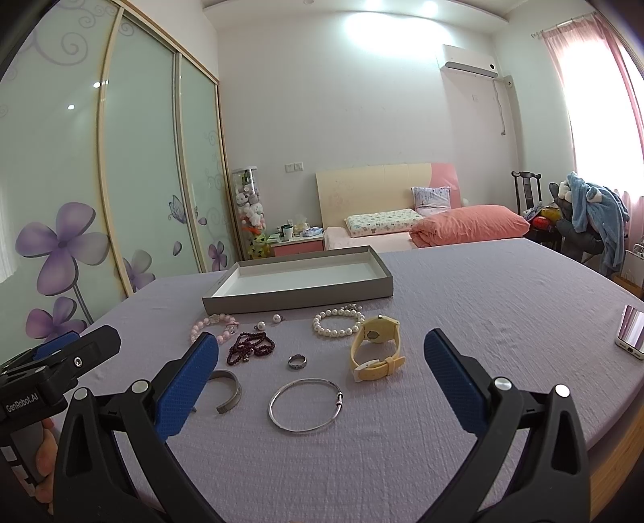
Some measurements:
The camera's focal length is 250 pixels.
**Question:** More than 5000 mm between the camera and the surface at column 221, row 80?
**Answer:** No.

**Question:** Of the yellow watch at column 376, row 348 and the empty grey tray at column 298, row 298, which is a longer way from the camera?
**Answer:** The empty grey tray is the farther one.

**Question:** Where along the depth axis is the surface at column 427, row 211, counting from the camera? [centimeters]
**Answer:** It's roughly 214.3 cm from the lens.

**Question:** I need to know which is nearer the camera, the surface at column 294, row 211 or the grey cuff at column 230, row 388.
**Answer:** The grey cuff at column 230, row 388.

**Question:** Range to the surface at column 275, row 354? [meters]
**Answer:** Roughly 0.292 m from the viewpoint.

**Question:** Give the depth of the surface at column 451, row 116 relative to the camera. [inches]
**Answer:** Roughly 84.0 in.

